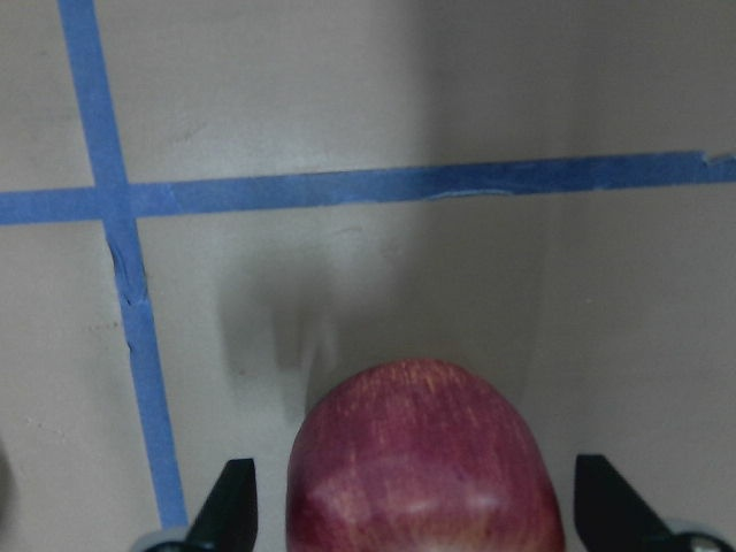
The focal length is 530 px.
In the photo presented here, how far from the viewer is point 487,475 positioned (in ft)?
0.400

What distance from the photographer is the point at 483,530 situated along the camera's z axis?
0.383 feet

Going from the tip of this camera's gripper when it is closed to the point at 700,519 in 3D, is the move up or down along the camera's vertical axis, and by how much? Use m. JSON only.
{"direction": "down", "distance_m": 0.029}

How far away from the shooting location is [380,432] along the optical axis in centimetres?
13.2

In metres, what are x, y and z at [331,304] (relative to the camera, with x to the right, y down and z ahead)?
(-0.012, 0.008, 0.168)

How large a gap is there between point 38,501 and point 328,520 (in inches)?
4.99

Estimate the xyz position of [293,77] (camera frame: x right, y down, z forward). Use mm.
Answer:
(-22, -56, 149)

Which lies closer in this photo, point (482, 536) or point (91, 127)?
point (482, 536)

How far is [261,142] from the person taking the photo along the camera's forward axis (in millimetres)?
154

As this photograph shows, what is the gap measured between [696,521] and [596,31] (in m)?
0.171

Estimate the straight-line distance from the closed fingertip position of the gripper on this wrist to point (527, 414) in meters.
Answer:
0.046

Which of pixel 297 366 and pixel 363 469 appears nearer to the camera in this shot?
pixel 363 469

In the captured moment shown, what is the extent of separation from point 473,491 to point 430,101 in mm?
103

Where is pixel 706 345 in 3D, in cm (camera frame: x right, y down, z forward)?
(10.9, 2.2, 17.2)

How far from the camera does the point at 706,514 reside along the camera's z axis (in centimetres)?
19.0

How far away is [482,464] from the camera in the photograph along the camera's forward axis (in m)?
0.124

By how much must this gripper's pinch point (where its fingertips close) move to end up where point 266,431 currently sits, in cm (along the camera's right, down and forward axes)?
(-4.8, -0.6, 2.0)

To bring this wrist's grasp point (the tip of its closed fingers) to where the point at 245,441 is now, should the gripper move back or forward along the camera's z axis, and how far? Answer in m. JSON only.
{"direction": "forward", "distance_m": 0.020}

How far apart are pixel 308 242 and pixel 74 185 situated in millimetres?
71

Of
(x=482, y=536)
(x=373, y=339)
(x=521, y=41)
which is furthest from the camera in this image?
(x=373, y=339)

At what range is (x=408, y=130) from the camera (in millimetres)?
154

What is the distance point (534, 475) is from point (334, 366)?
2.78 inches

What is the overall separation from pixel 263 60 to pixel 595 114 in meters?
0.095

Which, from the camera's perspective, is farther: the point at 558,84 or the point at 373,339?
the point at 373,339

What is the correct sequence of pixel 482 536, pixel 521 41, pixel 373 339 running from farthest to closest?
1. pixel 373 339
2. pixel 521 41
3. pixel 482 536

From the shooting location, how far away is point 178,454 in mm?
182

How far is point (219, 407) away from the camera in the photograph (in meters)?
0.177
